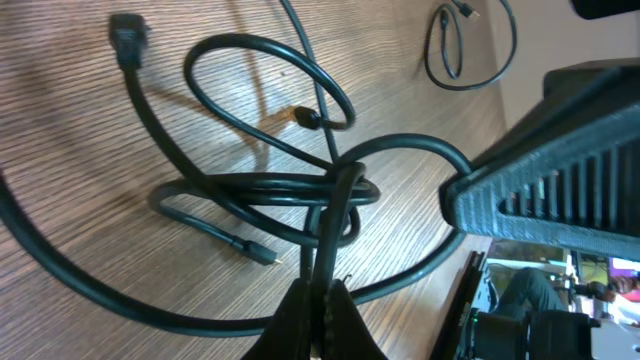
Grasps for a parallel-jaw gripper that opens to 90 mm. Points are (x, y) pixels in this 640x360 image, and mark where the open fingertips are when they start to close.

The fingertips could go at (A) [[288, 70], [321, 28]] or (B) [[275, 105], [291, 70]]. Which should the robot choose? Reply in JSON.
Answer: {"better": "B", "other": "finger_hits_object"}

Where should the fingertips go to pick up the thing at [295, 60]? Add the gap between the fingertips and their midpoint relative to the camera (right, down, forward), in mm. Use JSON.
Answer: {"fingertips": [[296, 123], [308, 84]], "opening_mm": 28, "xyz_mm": [-11, -47, 198]}

